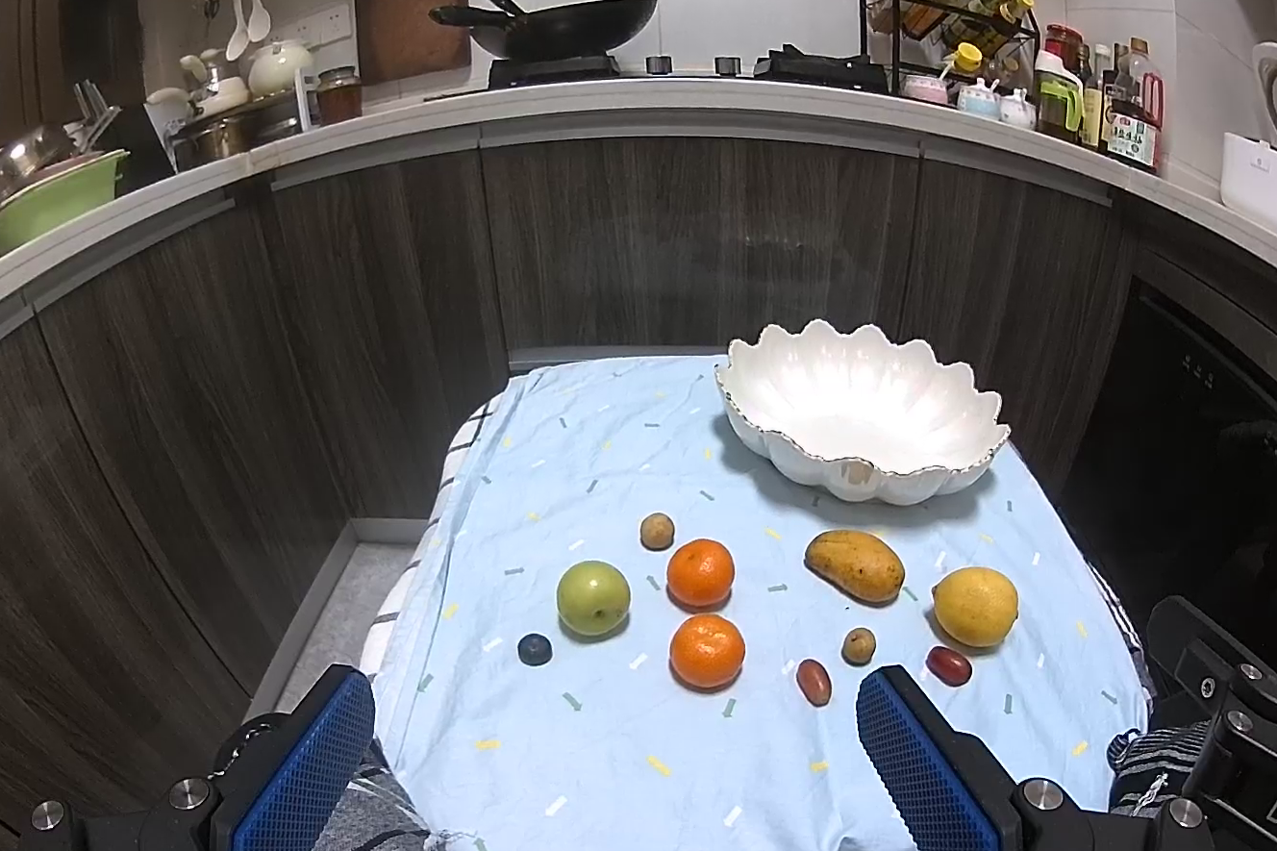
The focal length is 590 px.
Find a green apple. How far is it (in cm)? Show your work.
Location: (592, 592)
Endpoints: (593, 561), (593, 637)
Apparent size = 637 - 561 = 76 px
Actual size ≈ 4.9 cm
Distance from the camera = focal length × actual size / apparent size = 590 × 4.9 / 76 = 38.0 cm
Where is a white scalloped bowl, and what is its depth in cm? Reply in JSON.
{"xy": [860, 414], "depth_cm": 58.6}
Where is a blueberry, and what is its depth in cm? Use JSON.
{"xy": [534, 648], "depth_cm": 36.7}
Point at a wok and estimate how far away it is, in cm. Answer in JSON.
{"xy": [587, 28], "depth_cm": 71.8}
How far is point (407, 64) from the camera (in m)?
0.98
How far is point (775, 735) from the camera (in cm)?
31.7
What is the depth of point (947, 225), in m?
0.67
